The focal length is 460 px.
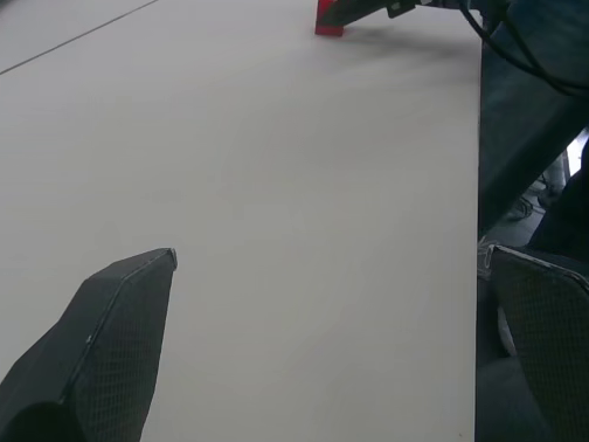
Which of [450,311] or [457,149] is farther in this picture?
[457,149]

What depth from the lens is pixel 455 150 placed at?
31.2 cm

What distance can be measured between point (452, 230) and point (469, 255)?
0.02m

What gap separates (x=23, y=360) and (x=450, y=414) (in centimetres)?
14.6

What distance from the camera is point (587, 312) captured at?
0.07 m

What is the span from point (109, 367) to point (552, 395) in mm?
72

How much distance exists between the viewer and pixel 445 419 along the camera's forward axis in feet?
0.53

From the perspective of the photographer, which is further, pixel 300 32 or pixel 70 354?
pixel 300 32

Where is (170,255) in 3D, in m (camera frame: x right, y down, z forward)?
(-0.026, 0.007, 0.097)

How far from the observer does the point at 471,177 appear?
0.29 meters

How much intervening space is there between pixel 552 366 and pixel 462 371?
4.21 inches

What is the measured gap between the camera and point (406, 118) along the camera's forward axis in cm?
34.0

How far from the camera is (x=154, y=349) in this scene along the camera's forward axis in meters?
0.09

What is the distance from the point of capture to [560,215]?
88.2 centimetres

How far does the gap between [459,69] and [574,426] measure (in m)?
0.39

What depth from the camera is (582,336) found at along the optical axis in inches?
2.82

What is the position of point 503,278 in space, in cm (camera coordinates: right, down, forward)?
(4.4, 1.2, 9.7)

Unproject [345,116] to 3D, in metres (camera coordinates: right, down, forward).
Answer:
(0.037, -0.076, 0.337)

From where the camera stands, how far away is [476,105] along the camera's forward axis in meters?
0.36

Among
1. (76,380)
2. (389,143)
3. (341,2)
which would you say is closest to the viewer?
(76,380)

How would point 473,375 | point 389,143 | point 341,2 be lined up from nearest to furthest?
point 473,375, point 389,143, point 341,2

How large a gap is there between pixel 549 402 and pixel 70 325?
0.258 ft

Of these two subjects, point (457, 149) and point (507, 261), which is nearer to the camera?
point (507, 261)
